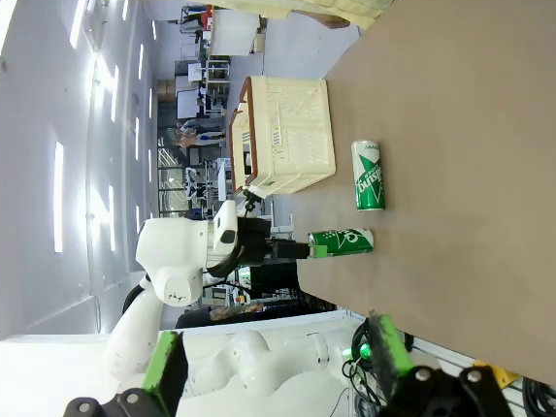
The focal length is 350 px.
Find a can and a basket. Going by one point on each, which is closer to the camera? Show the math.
Can: pixel (365, 150), depth ≈ 61.7 cm
Basket: pixel (278, 129), depth ≈ 81.0 cm
Compare the depths: 61.7 < 81.0
Closer: can
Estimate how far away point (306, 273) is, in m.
1.106
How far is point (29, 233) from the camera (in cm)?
237.3
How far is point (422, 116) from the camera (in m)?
0.505
